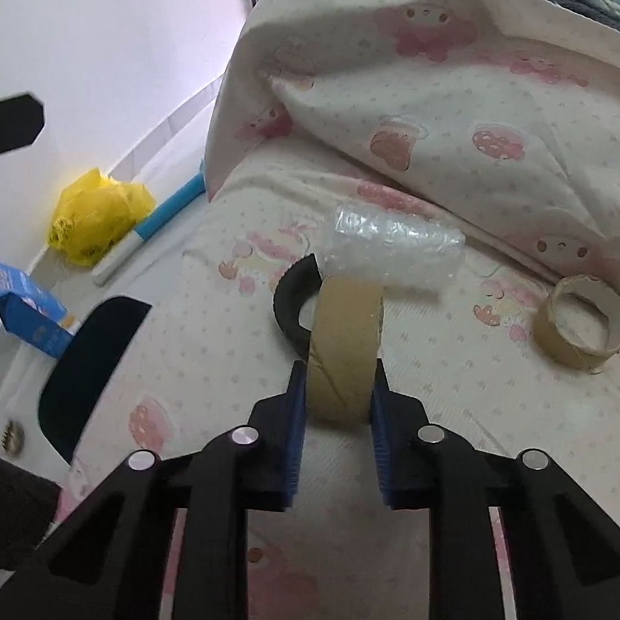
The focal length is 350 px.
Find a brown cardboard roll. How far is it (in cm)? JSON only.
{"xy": [345, 335], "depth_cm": 10.6}
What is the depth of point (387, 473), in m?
0.071
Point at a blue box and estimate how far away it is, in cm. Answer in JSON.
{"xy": [43, 330], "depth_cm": 52.2}
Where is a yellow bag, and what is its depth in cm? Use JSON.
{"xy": [99, 208], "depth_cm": 77.7}
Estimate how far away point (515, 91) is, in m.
0.155
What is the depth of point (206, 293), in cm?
17.5
